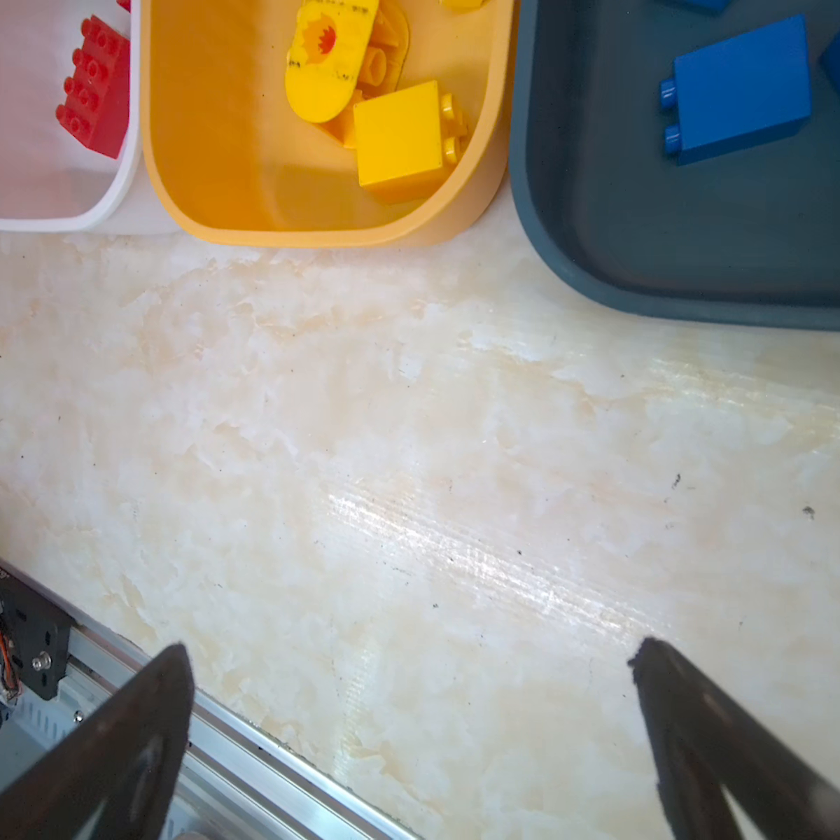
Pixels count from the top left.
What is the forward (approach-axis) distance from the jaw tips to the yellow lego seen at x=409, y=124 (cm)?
16.0 cm.

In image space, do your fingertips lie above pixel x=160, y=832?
Yes.

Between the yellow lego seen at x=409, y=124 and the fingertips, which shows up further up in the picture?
The yellow lego seen at x=409, y=124.

